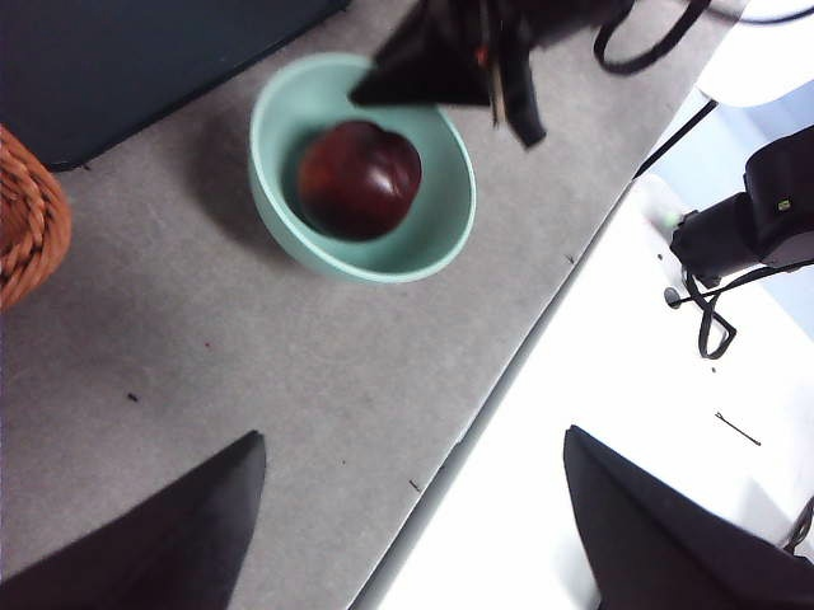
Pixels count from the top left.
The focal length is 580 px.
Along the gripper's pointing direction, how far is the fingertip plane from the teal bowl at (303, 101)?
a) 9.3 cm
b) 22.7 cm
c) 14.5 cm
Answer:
b)
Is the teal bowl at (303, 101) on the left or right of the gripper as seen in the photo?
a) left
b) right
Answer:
a)
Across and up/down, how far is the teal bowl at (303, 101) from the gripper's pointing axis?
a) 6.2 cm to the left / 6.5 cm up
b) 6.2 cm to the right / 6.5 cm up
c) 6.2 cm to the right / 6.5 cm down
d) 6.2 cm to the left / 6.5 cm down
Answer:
a)
